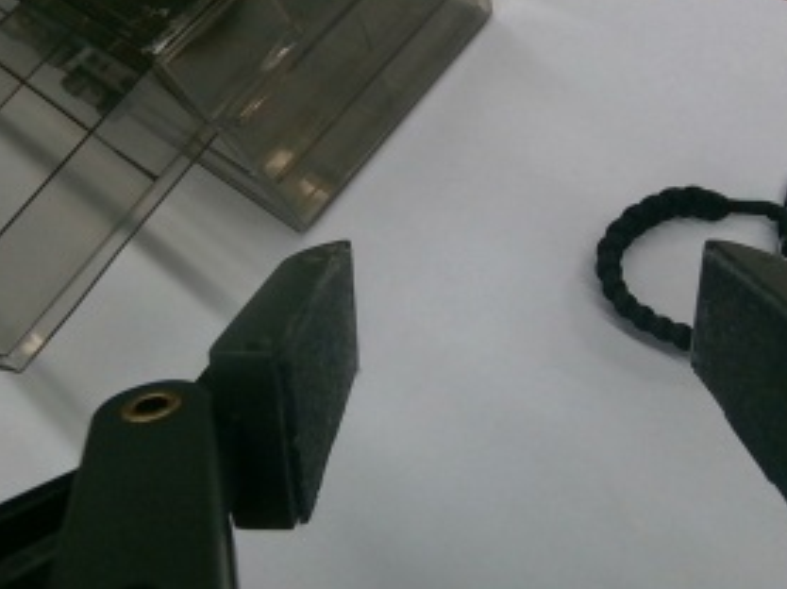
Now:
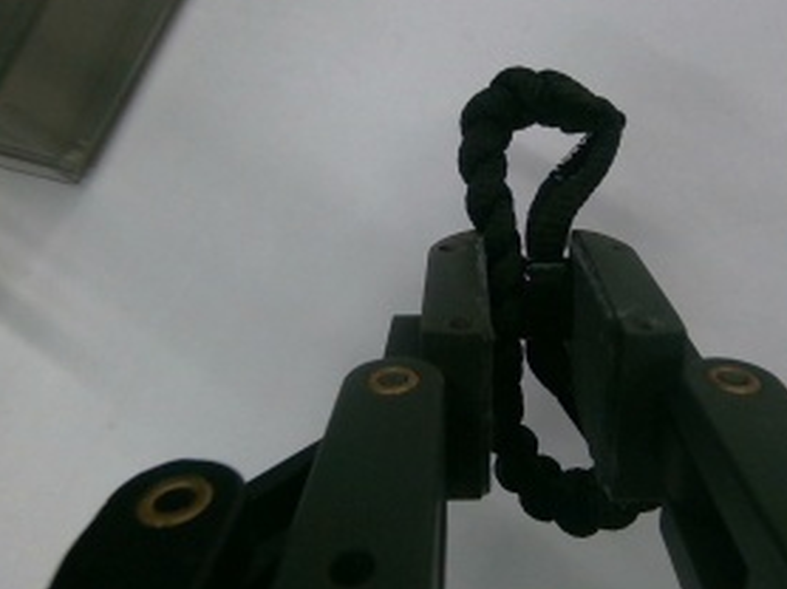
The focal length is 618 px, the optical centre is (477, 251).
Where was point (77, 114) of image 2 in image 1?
[321, 187]
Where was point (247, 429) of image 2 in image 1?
[399, 407]
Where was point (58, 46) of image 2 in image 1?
[331, 143]
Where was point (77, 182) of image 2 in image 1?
[301, 233]
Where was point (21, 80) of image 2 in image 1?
[309, 158]
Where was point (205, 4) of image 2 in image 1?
[405, 137]
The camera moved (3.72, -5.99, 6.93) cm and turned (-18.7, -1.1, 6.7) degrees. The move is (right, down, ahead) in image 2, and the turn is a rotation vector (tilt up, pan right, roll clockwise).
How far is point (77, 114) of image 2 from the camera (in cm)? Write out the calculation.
Match in image 1: (321, 187)
Lens distortion: small
With the camera's turn undone = (321, 187) rotated by (18.7, 1.1, -6.7) degrees = (301, -10)
Shift in x = 301 - 77 = 224 px
Pixels from centre = 301 - 477 = -176 px
Depth = (focal length * move right - pixels from centre * move ahead) / shift = (618 * 3.72 - (-176) * 6.93) / 224 = (2298.96 - (-1219.68)) / 224 = 3518.64 / 224 = 15.7 cm
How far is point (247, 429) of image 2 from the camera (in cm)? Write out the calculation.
Match in image 1: (399, 407)
Lens distortion: small
With the camera's turn undone = (399, 407) rotated by (18.7, 1.1, -6.7) degrees = (420, 209)
Shift in y = 209 - 429 = -220 px
Pixels from centre = 209 - 251 = -42 px
Depth = (focal length * move down - pixels from centre * move ahead) / shift = (618 * (-5.99) - (-42) * 6.93) / (-220) = (-3701.82 - (-291.06)) / (-220) = -3410.76 / (-220) = 15.5 cm
